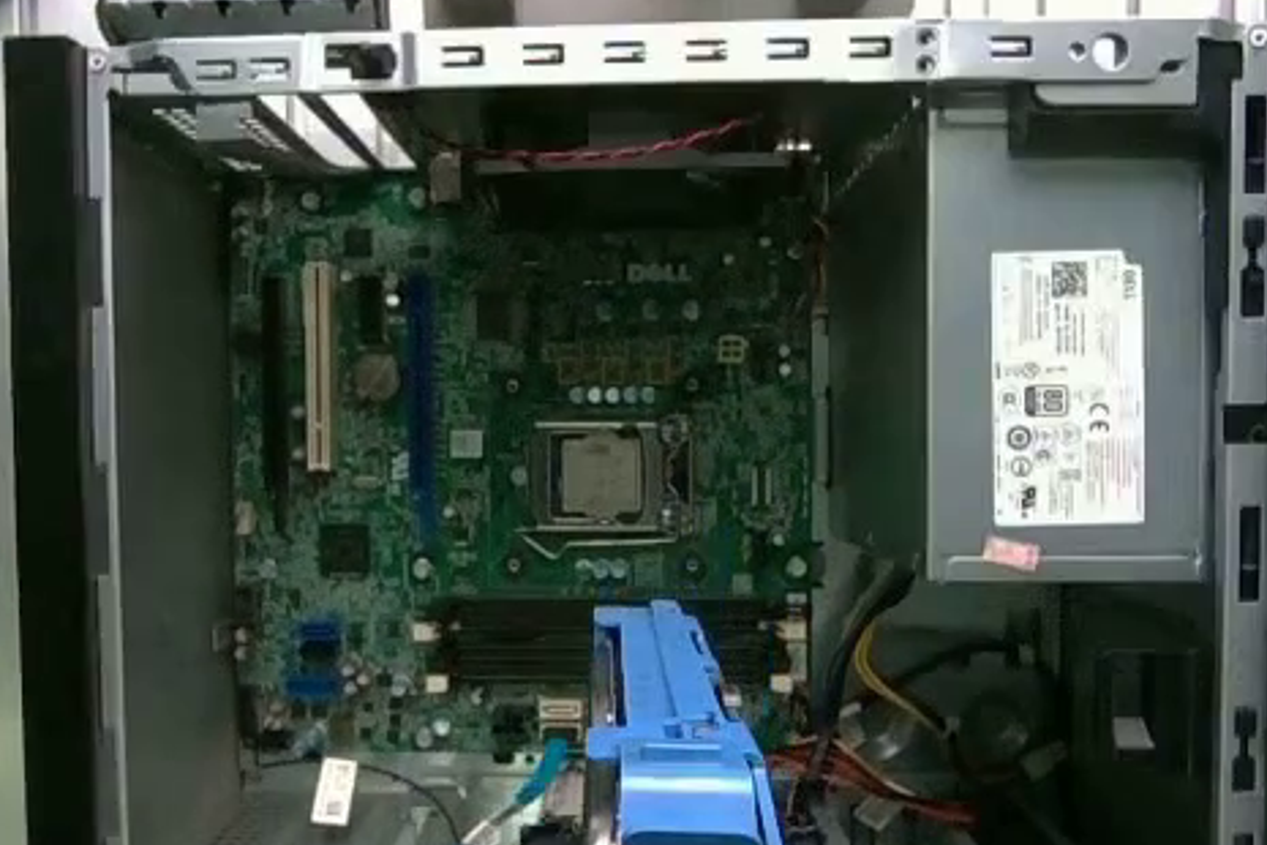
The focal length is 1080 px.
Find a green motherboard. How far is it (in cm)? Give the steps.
Location: (508, 429)
Opposite edges: (236, 468), (811, 462)
Size in pixels = √((811 - 236)² + (468 - 462)²) = 575 px
Physical size ≈ 24.4 cm
Depth = focal length × physical size / size in pixels = 1080 × 24.4 / 575 = 45.8 cm
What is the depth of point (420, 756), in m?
0.47
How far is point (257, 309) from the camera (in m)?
0.46
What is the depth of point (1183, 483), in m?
0.30
